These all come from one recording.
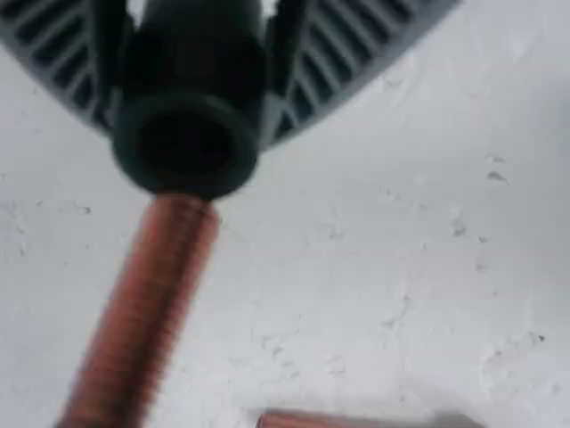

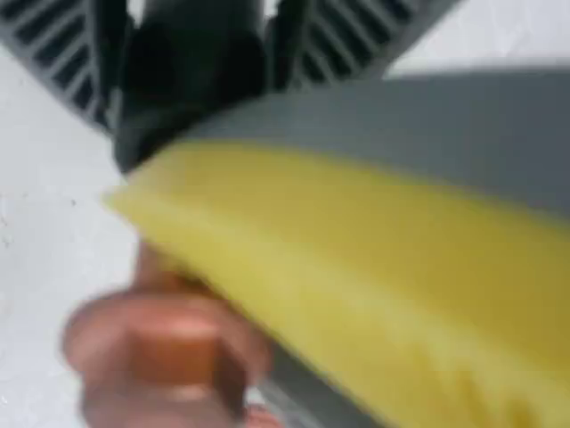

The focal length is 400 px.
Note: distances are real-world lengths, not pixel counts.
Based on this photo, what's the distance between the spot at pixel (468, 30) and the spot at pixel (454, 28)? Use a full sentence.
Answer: A string stretched from the spot at pixel (468, 30) to the spot at pixel (454, 28) would measure 11 millimetres.
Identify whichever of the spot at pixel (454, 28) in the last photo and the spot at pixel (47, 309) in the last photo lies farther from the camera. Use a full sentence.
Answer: Of the spot at pixel (454, 28) in the last photo and the spot at pixel (47, 309) in the last photo, the one farther from the camera is the spot at pixel (454, 28) in the last photo.
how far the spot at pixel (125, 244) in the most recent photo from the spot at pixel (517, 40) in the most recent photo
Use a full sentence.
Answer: In the real scene, the spot at pixel (125, 244) in the most recent photo and the spot at pixel (517, 40) in the most recent photo are separated by 338 millimetres, point to point.
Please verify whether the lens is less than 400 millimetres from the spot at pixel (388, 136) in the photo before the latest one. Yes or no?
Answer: yes
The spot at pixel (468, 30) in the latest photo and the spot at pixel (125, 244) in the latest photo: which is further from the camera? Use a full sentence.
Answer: Of the spot at pixel (468, 30) in the latest photo and the spot at pixel (125, 244) in the latest photo, the one sitting further away is the spot at pixel (468, 30) in the latest photo.
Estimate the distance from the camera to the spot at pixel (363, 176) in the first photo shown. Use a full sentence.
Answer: Looking through the camera, the spot at pixel (363, 176) in the first photo shown is about 253 millimetres away.
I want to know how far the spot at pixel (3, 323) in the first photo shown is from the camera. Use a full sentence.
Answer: The estimated depth of the spot at pixel (3, 323) in the first photo shown from the camera is 195 millimetres.
